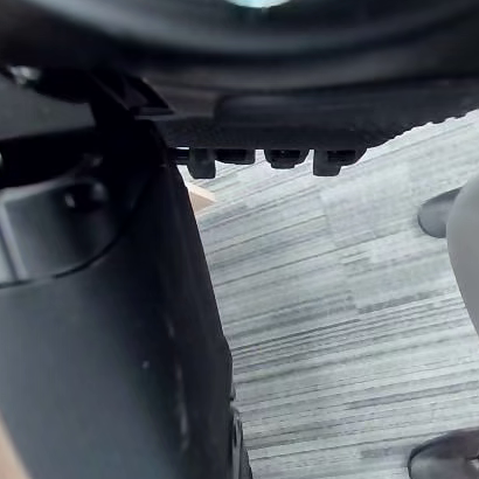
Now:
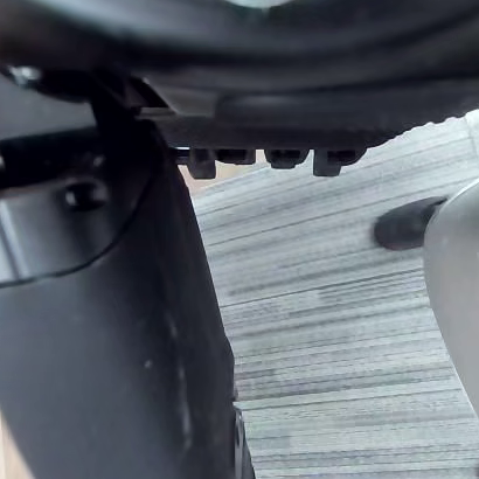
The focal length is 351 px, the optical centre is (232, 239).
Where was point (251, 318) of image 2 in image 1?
hidden
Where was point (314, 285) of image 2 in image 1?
hidden
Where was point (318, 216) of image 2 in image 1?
hidden
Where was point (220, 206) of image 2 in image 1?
hidden
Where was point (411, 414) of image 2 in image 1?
[289, 471]
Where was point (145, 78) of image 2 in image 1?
on the gripper
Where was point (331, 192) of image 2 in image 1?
[215, 267]
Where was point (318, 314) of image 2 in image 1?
hidden
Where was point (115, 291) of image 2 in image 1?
on the gripper
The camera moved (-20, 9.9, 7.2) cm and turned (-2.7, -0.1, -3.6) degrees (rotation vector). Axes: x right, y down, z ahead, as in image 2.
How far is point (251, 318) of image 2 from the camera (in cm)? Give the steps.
In image 1: hidden, so can't triangulate
Depth ≈ 63.1 cm
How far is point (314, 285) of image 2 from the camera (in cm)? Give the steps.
In image 1: hidden, so can't triangulate
Depth ≈ 59.7 cm
